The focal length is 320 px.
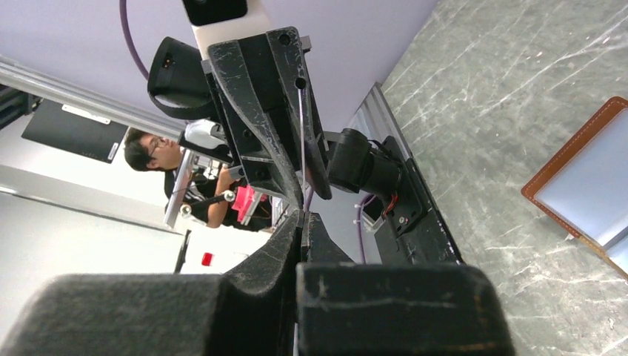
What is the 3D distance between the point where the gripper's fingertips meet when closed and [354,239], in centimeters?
47.6

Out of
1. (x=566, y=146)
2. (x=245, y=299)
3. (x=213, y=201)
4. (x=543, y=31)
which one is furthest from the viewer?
(x=213, y=201)

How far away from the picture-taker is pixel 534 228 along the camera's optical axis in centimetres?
31.5

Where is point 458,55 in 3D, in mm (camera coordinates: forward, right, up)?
(509, 222, 193)

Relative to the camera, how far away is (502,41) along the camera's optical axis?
0.432 meters

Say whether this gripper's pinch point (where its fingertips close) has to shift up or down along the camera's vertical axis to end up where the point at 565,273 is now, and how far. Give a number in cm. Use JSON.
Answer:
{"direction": "down", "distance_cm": 6.6}

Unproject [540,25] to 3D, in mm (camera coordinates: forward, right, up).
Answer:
(385, 268, 182)

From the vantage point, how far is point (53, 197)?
104.26 inches

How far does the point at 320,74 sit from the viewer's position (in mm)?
716

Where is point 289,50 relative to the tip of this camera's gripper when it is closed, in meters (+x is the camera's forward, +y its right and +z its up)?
(0.061, -0.014, 0.101)

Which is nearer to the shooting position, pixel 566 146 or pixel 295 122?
pixel 295 122

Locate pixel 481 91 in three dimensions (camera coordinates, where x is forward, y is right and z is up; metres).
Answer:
(0.438, 0.222, 0.116)

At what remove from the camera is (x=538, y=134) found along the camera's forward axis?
343mm

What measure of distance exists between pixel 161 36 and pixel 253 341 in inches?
29.33

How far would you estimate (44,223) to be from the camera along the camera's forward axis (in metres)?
2.585

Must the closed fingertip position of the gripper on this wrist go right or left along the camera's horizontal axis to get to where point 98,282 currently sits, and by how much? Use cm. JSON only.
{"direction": "left", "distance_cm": 1.7}

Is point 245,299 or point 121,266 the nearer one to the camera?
point 245,299

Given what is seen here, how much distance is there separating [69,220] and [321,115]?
2.872 metres

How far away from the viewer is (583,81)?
317mm

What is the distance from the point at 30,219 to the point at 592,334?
3.442 metres

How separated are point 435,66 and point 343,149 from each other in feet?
0.796

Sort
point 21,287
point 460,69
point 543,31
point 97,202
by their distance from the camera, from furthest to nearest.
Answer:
1. point 97,202
2. point 21,287
3. point 460,69
4. point 543,31

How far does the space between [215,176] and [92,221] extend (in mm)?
1860

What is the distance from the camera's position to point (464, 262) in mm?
376

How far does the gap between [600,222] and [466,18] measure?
0.400 m

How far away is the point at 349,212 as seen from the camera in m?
0.660

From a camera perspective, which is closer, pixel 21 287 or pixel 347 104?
pixel 347 104
